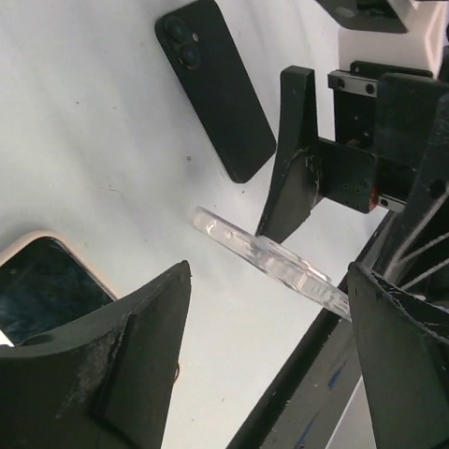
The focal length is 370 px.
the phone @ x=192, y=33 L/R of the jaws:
left
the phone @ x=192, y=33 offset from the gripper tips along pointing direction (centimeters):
21.7
